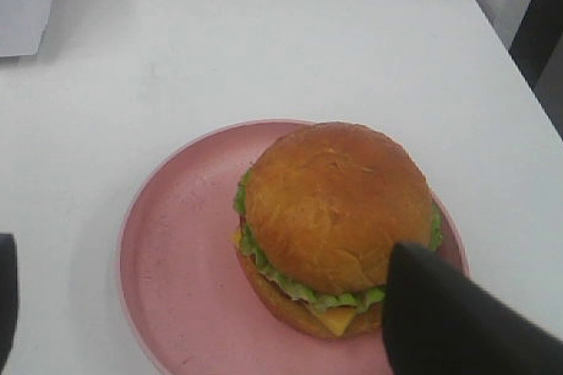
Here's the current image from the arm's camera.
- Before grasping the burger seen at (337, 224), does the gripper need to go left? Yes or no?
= no
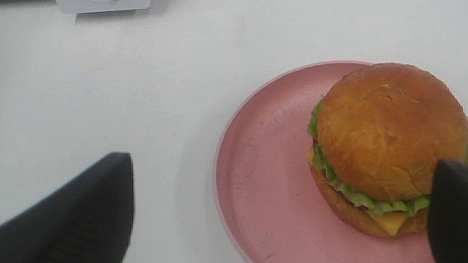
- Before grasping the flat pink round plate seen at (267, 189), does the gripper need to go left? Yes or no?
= yes
